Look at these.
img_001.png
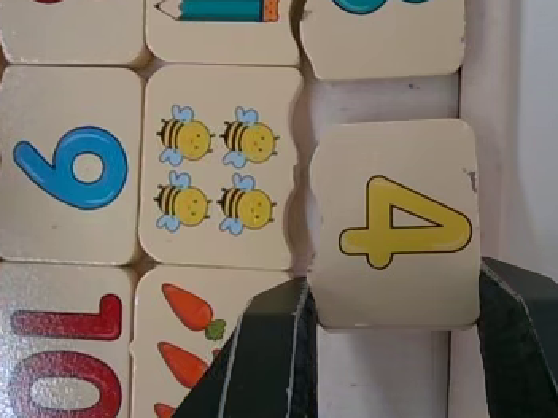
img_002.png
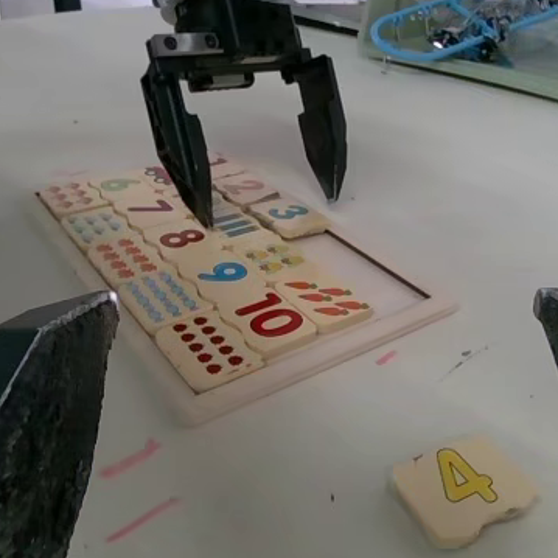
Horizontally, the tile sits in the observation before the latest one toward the left.
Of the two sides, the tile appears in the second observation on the right.
